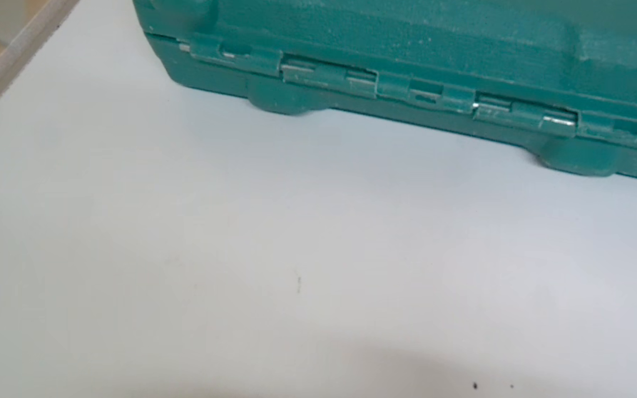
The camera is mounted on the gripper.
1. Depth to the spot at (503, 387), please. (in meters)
I'd say 0.138 m.
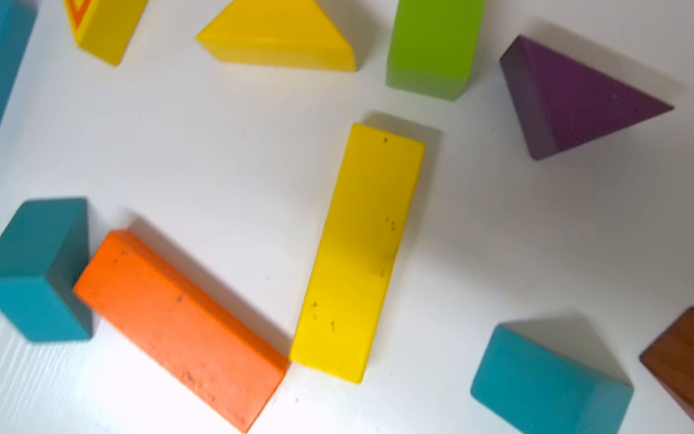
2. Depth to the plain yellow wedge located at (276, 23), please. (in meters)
I'd say 0.176 m.
